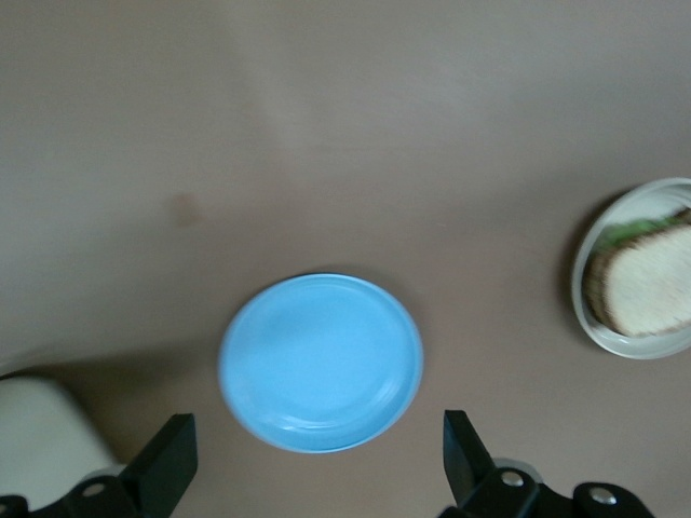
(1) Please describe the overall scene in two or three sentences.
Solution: An empty blue plate rests on a plain, brownish-grey surface, and a white dish holding a sandwich with some green filling is partly visible at the right edge. Two black gripper fingers extend in from the bottom of the view, and a pale, rounded object is partly visible at the lower left.
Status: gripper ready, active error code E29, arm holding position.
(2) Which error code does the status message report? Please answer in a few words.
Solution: Error code E29
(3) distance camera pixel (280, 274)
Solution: It's about 41.1 cm away.
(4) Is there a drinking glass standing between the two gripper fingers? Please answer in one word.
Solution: No
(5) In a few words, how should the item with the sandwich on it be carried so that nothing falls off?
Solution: Keep it level and steady.
